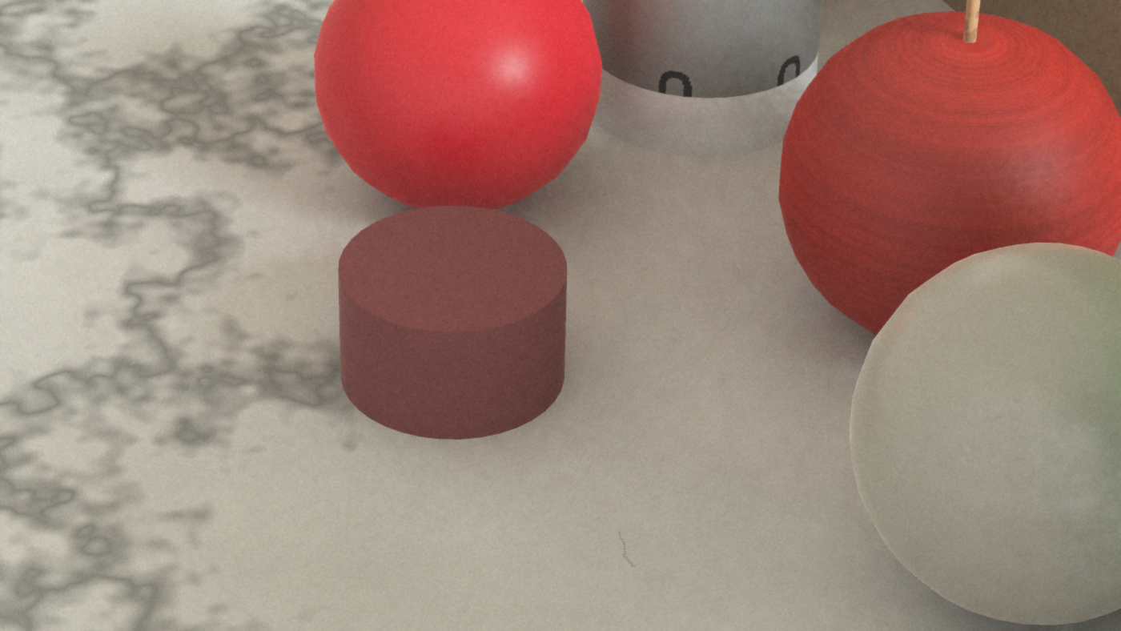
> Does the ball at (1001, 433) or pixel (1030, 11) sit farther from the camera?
pixel (1030, 11)
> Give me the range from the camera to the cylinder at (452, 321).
593 millimeters
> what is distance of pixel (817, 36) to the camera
696 millimeters
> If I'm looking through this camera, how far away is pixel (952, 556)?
534 millimeters
